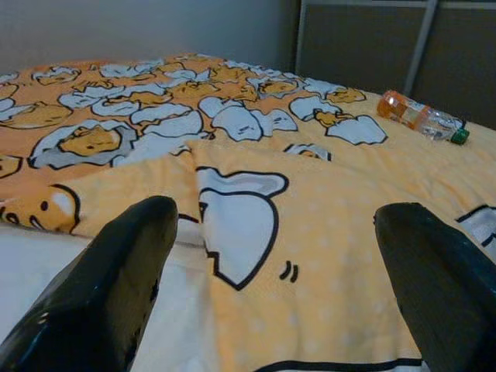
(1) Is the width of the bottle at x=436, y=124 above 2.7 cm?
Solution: Yes.
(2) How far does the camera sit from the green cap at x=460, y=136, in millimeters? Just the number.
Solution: 587
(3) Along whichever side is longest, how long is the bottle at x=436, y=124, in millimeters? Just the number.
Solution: 176
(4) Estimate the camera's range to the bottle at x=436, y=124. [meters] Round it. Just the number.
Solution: 0.62
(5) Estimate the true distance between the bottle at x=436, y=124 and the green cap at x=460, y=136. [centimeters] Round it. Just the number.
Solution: 5
